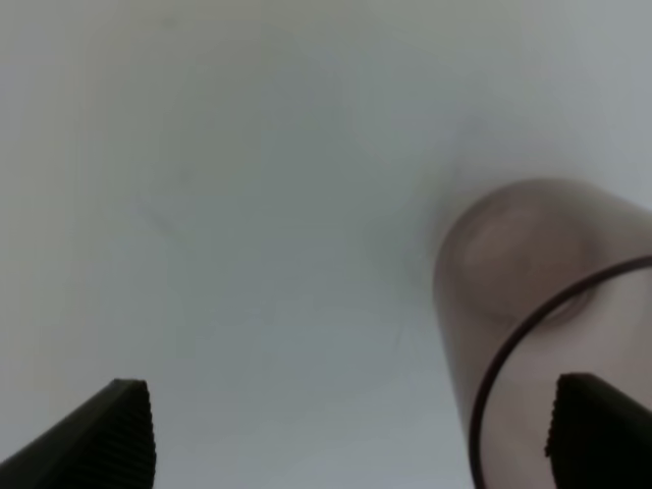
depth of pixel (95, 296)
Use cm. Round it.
roughly 22 centimetres
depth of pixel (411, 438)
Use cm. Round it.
roughly 22 centimetres
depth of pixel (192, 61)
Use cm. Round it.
roughly 19 centimetres
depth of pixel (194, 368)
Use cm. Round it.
roughly 22 centimetres
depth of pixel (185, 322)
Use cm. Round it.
roughly 22 centimetres
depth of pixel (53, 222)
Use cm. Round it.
roughly 21 centimetres
